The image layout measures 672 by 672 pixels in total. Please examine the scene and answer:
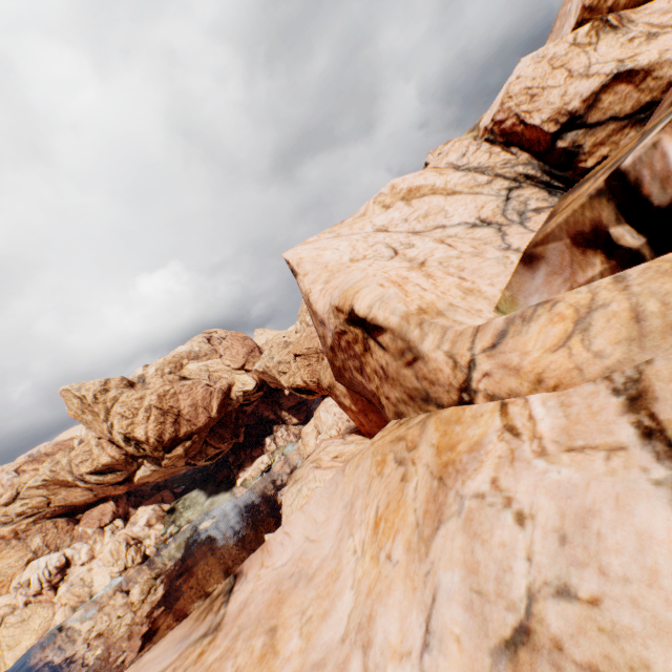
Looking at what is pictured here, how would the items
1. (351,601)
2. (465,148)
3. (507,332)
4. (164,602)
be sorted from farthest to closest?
(164,602)
(465,148)
(507,332)
(351,601)

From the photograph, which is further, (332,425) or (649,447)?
(332,425)

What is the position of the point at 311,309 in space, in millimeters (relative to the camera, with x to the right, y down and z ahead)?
(-931, -1010, 12680)

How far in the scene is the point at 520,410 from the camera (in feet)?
20.1

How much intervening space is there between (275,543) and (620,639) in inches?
299

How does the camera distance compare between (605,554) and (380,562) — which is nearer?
(605,554)

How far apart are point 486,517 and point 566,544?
1129 mm

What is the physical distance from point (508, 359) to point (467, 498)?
277 cm

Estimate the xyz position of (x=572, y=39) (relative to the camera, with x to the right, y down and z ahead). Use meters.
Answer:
(10.56, -13.23, 14.98)

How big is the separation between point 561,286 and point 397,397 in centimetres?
485

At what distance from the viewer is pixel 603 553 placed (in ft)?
11.7

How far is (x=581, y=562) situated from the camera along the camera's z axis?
12.0 ft

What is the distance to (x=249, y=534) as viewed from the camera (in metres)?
60.8

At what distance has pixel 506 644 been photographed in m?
3.72

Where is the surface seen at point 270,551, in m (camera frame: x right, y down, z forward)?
(-1.71, 5.61, 8.73)

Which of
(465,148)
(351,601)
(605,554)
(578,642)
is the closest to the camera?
(578,642)

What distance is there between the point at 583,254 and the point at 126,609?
86.9 m

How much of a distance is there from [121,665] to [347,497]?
63.1 meters

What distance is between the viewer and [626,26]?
14133 mm

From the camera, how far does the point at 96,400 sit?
7356 centimetres

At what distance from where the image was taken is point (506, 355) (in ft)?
21.8

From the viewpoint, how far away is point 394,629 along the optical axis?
487 centimetres
